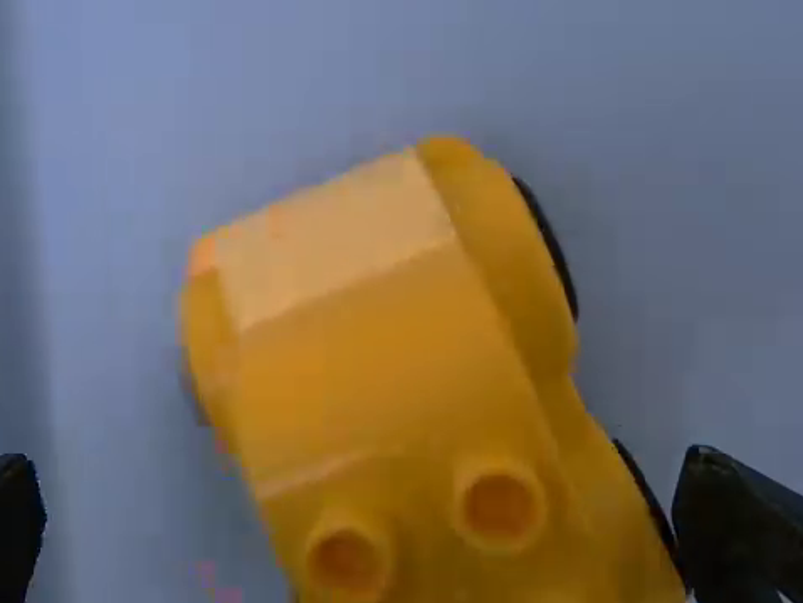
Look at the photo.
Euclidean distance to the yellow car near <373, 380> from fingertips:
23 millimeters
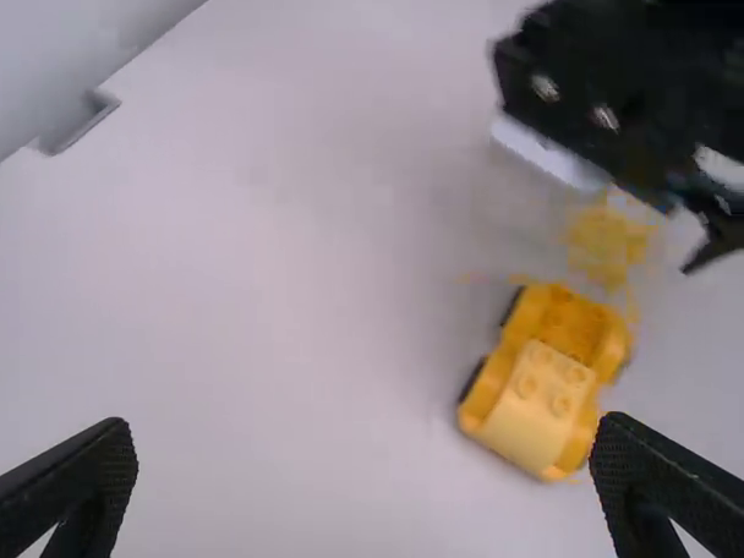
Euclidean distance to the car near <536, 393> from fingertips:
136 millimeters
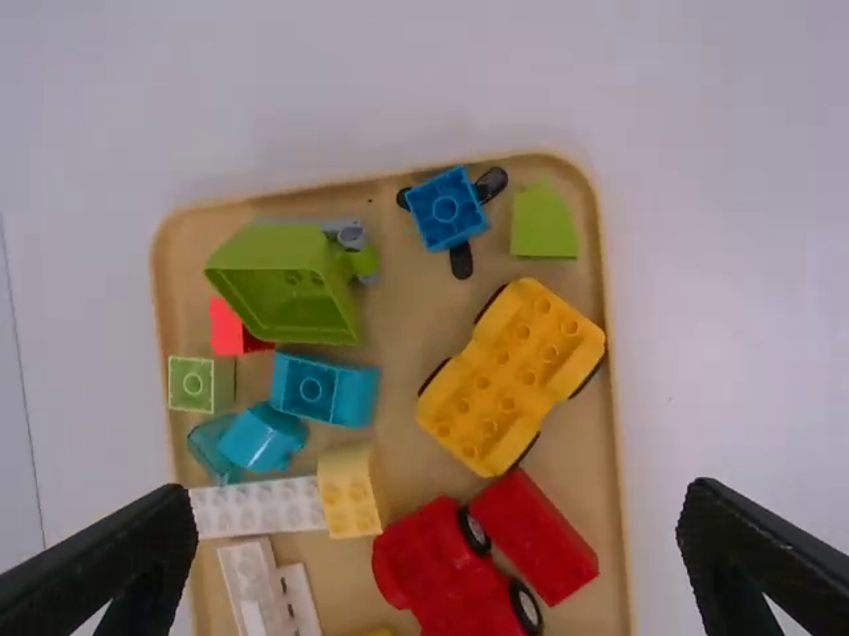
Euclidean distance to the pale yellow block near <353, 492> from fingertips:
201 millimeters
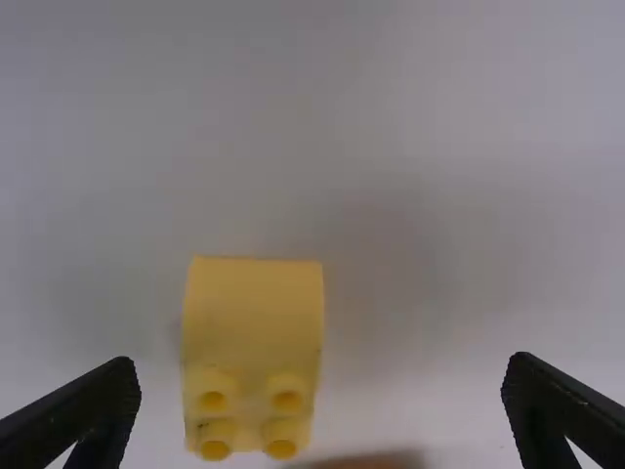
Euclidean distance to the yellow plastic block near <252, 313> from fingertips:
27 millimeters
